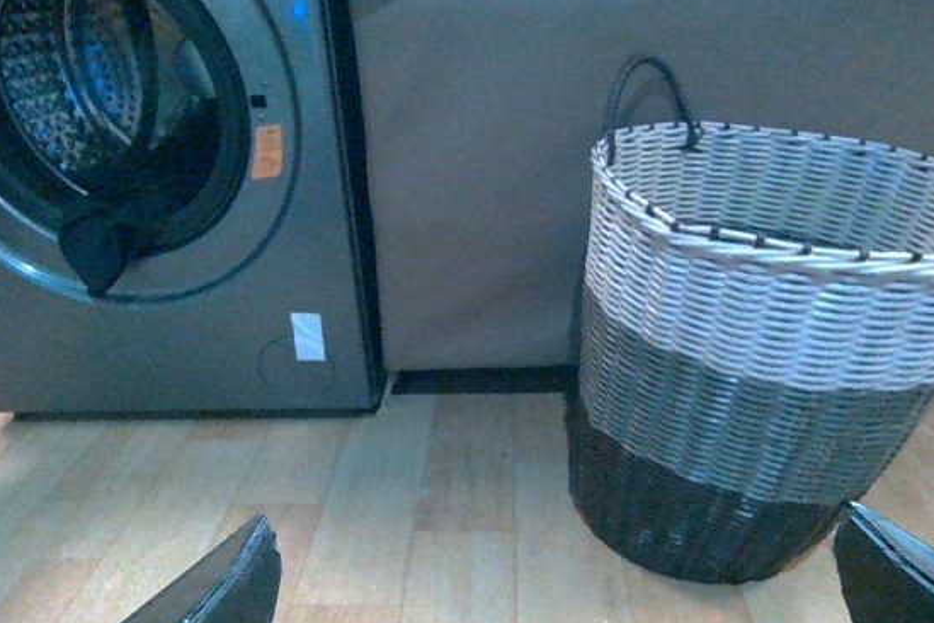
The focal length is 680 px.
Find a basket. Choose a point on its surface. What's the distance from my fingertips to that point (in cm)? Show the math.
Where the fingertips would meet: pixel (538, 528), depth ≈ 10.0 cm
Basket: pixel (774, 351), depth ≈ 59.4 cm
Ahead = object depth − fingertip depth = 59.4 − 10.0 = 49.4 cm
Right of the fingertips ≈ 24.7 cm
Down from the fingertips ≈ -4.4 cm
Total distance = √(ahead² + right² + down²) = √(49.4² + 24.7² + (-4.4)²) = 55.4 cm
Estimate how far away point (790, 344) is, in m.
0.587
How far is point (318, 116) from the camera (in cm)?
81.3
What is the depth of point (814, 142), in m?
0.809
